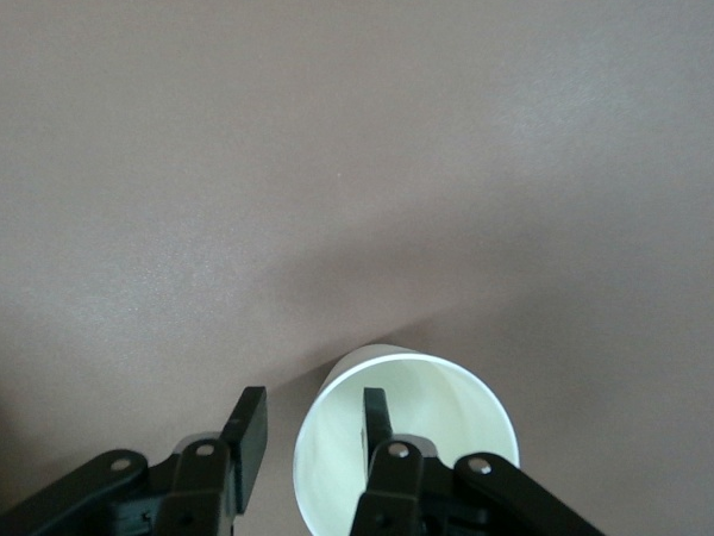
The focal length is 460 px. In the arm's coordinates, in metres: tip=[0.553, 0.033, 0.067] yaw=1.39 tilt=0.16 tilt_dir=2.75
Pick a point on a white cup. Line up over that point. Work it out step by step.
White cup: pixel (439, 402)
Spot straight below the gripper: (312, 429)
Error right in the image ≈ 0.059 m
Error up in the image ≈ -0.005 m, after correcting for the viewing angle (in raw pixels, the point is above the landing spot)
Image right, in the arm's axes = (cos(yaw), sin(yaw)) = (cos(1.39), sin(1.39)) = (0.180, 0.984)
Image up, in the arm's axes = (-sin(yaw), cos(yaw)) = (-0.984, 0.180)
Move = error right × image right + error up × image up = 0.059 × (0.180, 0.984) + (-0.005) × (-0.984, 0.180) = (0.016, 0.057) m
New position = tip + move = (0.553, 0.033) + (0.016, 0.057) = (0.569, 0.090) m
Distance to move = √(0.016² + 0.057²) = 0.059 m
Lined up before the move (within 0.02 m)? 0.059 ≥ 0.02, so no
